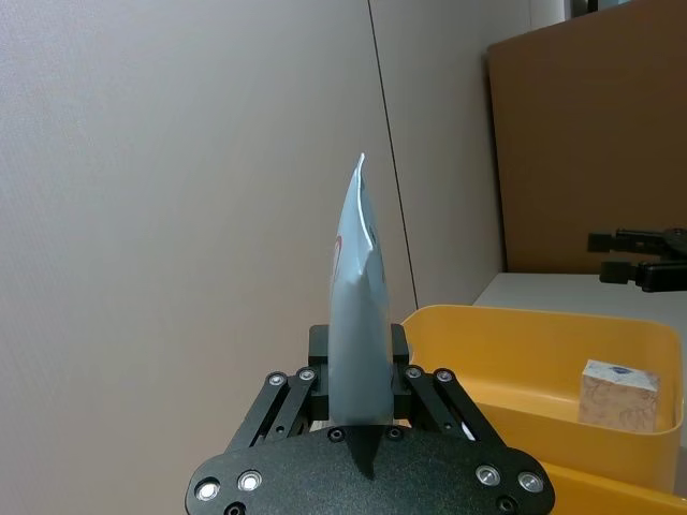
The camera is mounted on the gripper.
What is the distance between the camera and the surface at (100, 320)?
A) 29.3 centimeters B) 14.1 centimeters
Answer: A
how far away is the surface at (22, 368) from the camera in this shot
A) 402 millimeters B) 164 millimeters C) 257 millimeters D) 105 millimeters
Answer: C
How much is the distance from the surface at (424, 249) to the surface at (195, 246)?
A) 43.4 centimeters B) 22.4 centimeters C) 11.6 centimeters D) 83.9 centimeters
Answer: A
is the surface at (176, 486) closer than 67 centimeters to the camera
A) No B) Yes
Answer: B
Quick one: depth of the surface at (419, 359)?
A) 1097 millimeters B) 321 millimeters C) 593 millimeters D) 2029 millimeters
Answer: C
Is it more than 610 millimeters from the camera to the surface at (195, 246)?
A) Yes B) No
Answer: B
